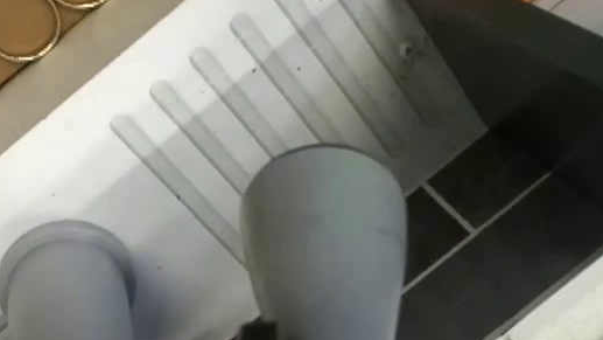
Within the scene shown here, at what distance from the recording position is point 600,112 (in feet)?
0.690

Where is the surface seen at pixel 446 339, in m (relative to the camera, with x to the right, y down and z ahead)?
(0.049, 0.057, 0.285)

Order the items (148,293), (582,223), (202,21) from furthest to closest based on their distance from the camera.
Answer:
(148,293)
(202,21)
(582,223)

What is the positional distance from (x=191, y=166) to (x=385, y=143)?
7.7cm

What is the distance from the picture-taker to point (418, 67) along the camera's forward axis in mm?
333

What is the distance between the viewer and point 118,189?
0.323 m

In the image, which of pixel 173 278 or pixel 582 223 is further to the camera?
pixel 173 278

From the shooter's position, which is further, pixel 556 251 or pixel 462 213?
pixel 462 213

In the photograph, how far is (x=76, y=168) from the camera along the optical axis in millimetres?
317

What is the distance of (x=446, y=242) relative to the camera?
1.042 feet

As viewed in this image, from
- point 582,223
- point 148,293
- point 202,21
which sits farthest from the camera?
point 148,293

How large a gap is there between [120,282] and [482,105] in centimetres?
15.2

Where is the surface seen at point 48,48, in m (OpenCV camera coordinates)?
(-0.113, -0.053, 0.396)

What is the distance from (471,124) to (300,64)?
0.076 metres

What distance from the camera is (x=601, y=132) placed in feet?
0.723

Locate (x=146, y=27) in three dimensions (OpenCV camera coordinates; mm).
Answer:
(-54, -49, 311)

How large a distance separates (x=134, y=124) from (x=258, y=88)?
4.7cm

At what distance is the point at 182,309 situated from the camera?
34.7cm

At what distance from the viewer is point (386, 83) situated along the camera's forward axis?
33.2 cm

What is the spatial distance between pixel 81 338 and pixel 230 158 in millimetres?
89

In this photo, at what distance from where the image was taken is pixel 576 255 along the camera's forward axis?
0.894 ft

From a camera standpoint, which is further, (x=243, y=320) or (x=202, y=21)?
(x=243, y=320)

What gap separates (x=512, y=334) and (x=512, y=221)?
4.7cm
